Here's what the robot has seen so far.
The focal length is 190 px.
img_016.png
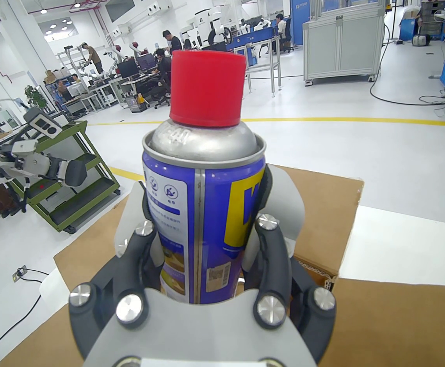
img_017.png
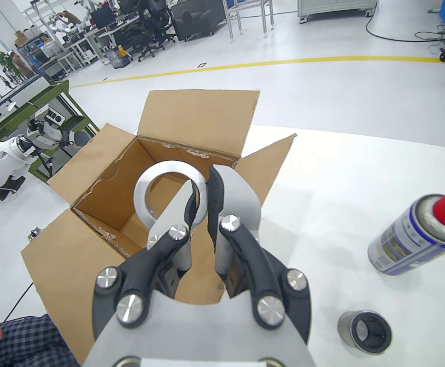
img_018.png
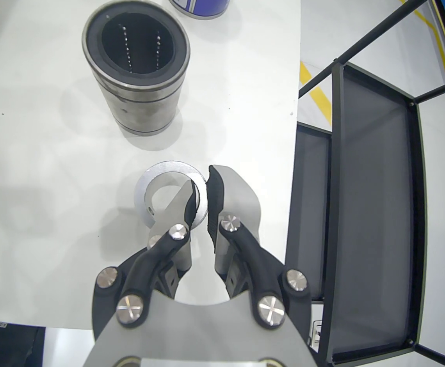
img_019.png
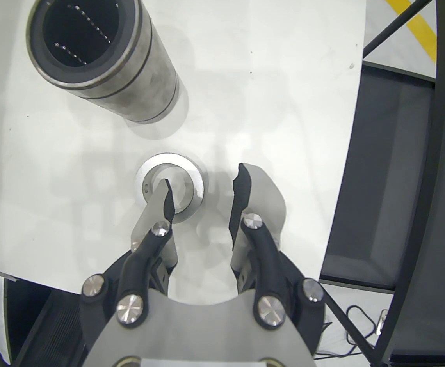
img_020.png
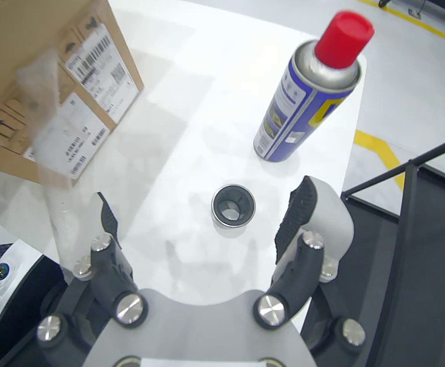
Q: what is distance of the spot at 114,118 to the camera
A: The spot at 114,118 sits 1.0 feet from the camera.
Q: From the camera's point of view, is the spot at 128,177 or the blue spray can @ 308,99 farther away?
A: Seen from the camera, of the blue spray can @ 308,99 and the spot at 128,177 the further one is the spot at 128,177.
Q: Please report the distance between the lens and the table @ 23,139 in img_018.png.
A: The estimated depth of the table @ 23,139 in img_018.png from the camera is 0.4 feet.
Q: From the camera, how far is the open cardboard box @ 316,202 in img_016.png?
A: The open cardboard box @ 316,202 in img_016.png is at a depth of 0.8 feet.
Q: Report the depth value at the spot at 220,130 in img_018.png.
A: Relative to the camera, the spot at 220,130 in img_018.png sits at a depth of 0.6 feet.
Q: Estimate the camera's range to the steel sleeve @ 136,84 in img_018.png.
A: The steel sleeve @ 136,84 in img_018.png has a depth from the camera of 0.3 feet.
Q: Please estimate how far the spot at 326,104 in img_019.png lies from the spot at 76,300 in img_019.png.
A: The spot at 326,104 in img_019.png and the spot at 76,300 in img_019.png are 2.3 feet apart.
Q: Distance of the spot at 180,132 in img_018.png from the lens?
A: The spot at 180,132 in img_018.png appears at a camera distance of 0.5 feet.
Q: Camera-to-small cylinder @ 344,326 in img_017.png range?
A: Judging by eye, the small cylinder @ 344,326 in img_017.png is 0.8 feet from the camera.
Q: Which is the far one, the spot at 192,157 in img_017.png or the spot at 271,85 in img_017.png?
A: Between the spot at 271,85 in img_017.png and the spot at 192,157 in img_017.png, the one that lies farther from the camera is the spot at 271,85 in img_017.png.
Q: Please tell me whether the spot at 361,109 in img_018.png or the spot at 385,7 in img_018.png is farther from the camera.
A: Of the spot at 361,109 in img_018.png and the spot at 385,7 in img_018.png, the camera is farther from the spot at 385,7 in img_018.png.
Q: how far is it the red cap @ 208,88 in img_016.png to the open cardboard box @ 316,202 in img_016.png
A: The vector from the red cap @ 208,88 in img_016.png to the open cardboard box @ 316,202 in img_016.png has a length of 0.8 feet.
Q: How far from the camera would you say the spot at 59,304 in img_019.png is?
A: The camera is separated from the spot at 59,304 in img_019.png by 1.5 feet.
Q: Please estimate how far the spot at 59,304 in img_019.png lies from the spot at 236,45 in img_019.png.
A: Taking depth into account, the spot at 59,304 in img_019.png and the spot at 236,45 in img_019.png are 2.3 feet apart.
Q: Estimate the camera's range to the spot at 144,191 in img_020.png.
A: In camera coordinates, the spot at 144,191 in img_020.png has a depth of 0.9 feet.
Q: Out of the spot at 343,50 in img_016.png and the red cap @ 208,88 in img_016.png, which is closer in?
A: The nearer to the camera, of the spot at 343,50 in img_016.png and the red cap @ 208,88 in img_016.png, is the red cap @ 208,88 in img_016.png.
